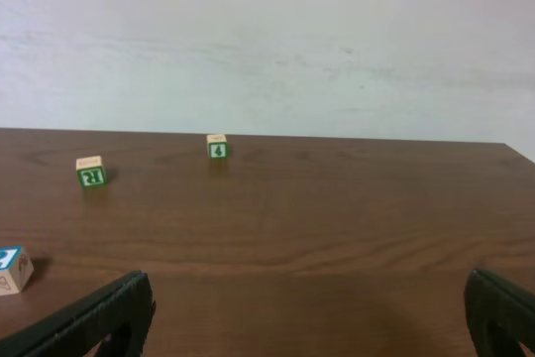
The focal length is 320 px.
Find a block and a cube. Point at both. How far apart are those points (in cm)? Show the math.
Block: at (10, 262), depth: about 27.6 cm
Cube: at (217, 139), depth: about 51.7 cm
Difference in the image plane: about 17.7 cm
Depth difference = 51.7 - 27.6 = 24.1 cm
Straight-line distance = sqrt(difference in the image plane^2 + depth difference^2) = sqrt(17.7^2 + 24.1^2) = 29.9 cm
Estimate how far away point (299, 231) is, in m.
0.393
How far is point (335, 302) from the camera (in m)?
0.308
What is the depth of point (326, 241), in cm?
38.3
